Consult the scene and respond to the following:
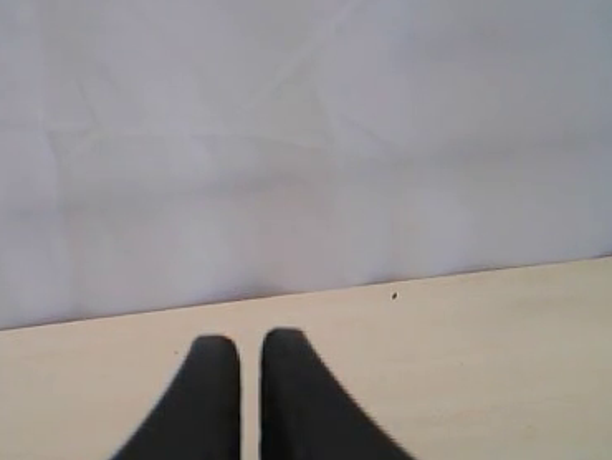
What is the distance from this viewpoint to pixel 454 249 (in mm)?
703

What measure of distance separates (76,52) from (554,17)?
1.135 ft

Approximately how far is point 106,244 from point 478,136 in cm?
31.2

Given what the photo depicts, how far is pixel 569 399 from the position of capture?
572 millimetres

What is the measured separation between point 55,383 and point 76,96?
225 mm

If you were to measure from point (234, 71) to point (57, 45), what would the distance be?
0.13m

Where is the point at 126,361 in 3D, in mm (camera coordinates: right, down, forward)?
(-143, 106, 646)

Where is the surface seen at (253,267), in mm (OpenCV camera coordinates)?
(-44, 32, 696)

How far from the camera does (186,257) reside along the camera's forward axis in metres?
0.68

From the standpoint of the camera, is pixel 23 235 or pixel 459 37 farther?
pixel 23 235

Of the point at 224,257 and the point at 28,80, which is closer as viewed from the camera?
the point at 28,80

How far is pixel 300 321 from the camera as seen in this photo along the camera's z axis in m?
0.67

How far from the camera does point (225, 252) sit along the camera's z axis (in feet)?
2.25

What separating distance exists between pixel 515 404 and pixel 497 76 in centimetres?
23.7

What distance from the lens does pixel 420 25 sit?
0.60 m

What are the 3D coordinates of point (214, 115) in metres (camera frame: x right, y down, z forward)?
(-0.070, -0.088, 0.619)

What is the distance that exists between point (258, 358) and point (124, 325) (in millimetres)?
603

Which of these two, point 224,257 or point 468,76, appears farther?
point 224,257

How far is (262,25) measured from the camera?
586mm

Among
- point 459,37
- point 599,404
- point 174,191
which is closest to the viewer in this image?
point 599,404

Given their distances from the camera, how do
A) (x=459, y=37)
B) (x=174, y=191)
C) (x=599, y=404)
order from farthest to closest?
(x=174, y=191), (x=459, y=37), (x=599, y=404)

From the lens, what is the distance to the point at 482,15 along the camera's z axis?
0.60 metres

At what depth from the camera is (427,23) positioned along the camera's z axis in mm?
598
